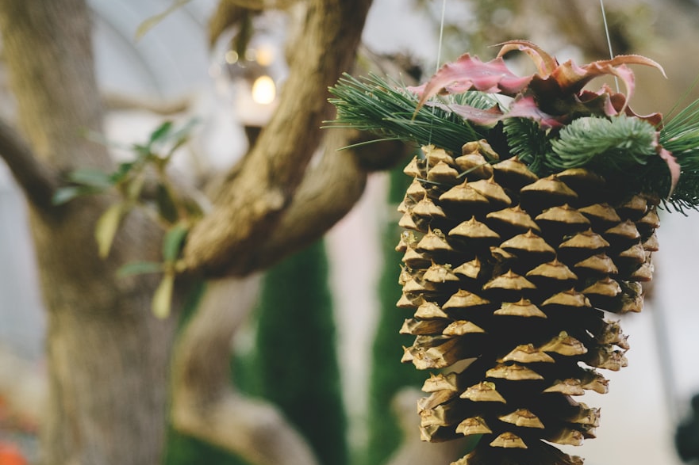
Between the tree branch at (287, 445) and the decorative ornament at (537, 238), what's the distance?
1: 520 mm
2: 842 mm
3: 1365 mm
2
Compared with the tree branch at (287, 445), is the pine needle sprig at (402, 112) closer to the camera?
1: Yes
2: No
1
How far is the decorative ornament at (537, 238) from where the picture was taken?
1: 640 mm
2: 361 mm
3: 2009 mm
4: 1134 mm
1
